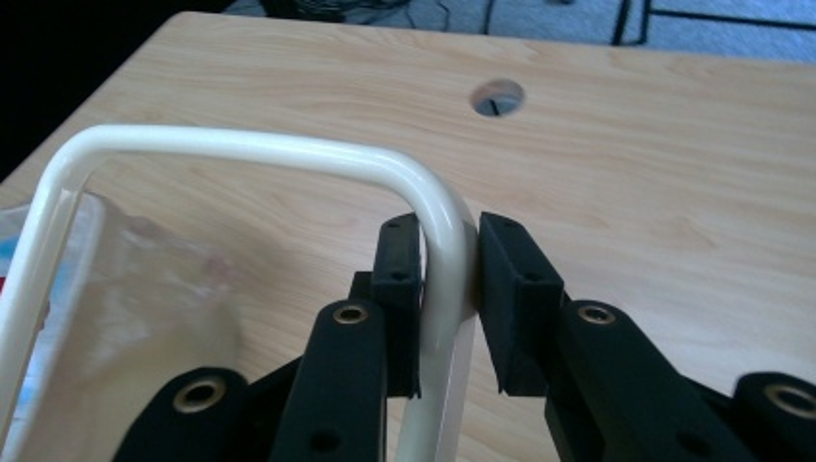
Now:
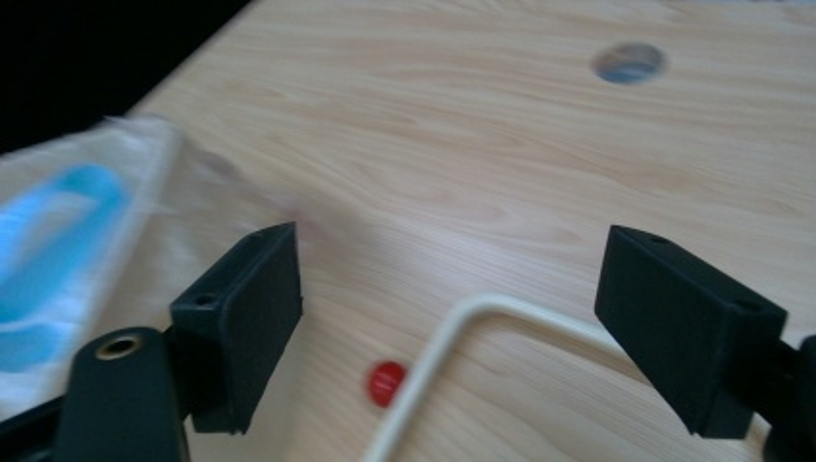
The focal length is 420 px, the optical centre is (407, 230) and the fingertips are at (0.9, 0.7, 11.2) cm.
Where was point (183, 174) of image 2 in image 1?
[115, 243]
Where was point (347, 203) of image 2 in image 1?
[266, 232]
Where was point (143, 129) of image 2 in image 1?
[78, 204]
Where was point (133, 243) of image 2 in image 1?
[75, 309]
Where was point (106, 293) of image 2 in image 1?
[55, 357]
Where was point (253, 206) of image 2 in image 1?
[179, 260]
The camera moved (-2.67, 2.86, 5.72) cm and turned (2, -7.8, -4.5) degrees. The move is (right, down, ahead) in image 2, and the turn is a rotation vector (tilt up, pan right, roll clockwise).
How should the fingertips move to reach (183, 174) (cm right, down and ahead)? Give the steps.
Match in image 1: (115, 243)
Lens distortion: small
Without the rotation = (115, 243) rotated by (-2, 7.8, 4.5) degrees = (192, 237)
Shift in y = 237 − 174 = 63 px
Pixels from centre = 237 − 230 = 7 px
Depth = (focal length × move down − pixels from centre × move ahead) / shift = (420 × 2.86 − 7 × 5.72) / 63 = (1201.2 − 40.04) / 63 = 1161.16 / 63 = 18.4 cm
Right of the camera = (x − centre x) × depth / focal length = (183 − 407) × 18.4 / 420 = -9.8 cm
Down from the camera = (y − centre y) × depth / focal length = (174 − 230) × 18.4 / 420 = -2.5 cm
Offset = (right, down, depth) − fingertips = (-9.8, -2.5, 18.4) − (0.9, 0.7, 11.2) = (-10.7, -3.2, 7.2) cm
Would closing now pinch that exact spot? no
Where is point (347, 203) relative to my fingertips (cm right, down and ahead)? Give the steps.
Match in image 1: (266, 232)
Lens distortion: small
Without the rotation = (266, 232) rotated by (-2, 7.8, 4.5) degrees = (327, 238)
Shift in y = 238 − 203 = 35 px
Pixels from centre = 238 − 230 = 8 px
Depth = (focal length × move down − pixels from centre × move ahead) / shift = (420 × 2.86 − 8 × 5.72) / 35 = (1201.2 − 45.76) / 35 = 1155.44 / 35 = 33.0 cm
Right of the camera = (x − centre x) × depth / focal length = (347 − 407) × 33.0 / 420 = -4.7 cm
Down from the camera = (y − centre y) × depth / focal length = (203 − 230) × 33.0 / 420 = -2.1 cm
Offset = (right, down, depth) − fingertips = (-4.7, -2.1, 33.0) − (0.9, 0.7, 11.2) = (-5.6, -2.8, 21.8) cm
Would closing now pinch that exact spot? no
